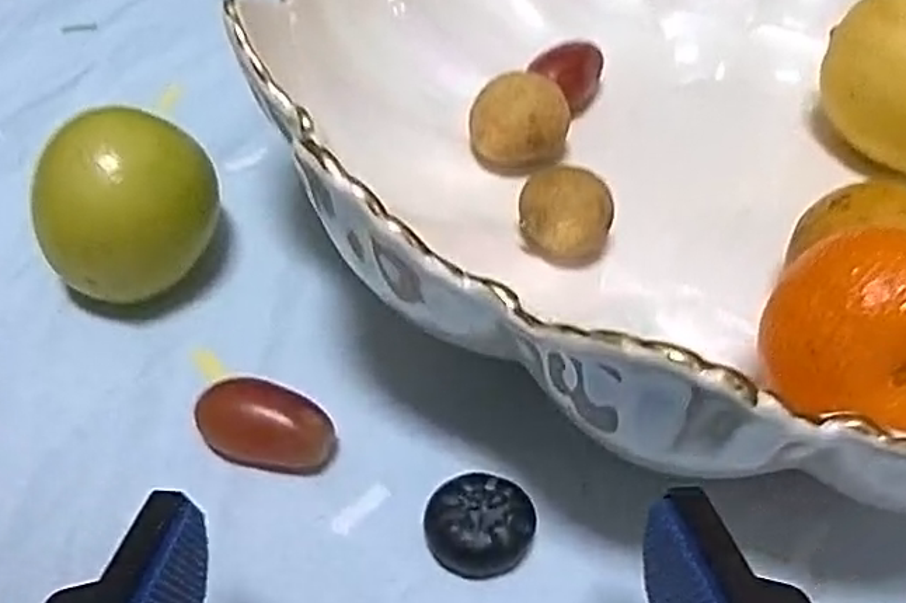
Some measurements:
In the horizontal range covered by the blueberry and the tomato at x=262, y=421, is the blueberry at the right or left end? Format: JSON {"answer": "right"}
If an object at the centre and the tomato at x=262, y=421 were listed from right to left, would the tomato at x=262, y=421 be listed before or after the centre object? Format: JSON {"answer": "after"}
